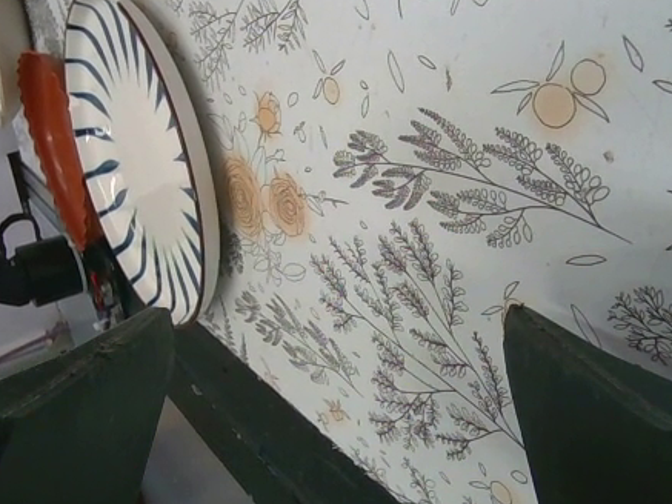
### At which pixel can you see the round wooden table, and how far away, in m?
I'd need a view that shows the round wooden table, and this one doesn't.

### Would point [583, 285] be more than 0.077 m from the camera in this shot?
yes

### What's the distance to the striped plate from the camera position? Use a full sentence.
The distance from the camera to the striped plate comes out to 0.379 m.

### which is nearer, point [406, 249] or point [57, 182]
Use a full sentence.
Point [406, 249] and point [57, 182] differ in depth, and the closer of them is point [406, 249].

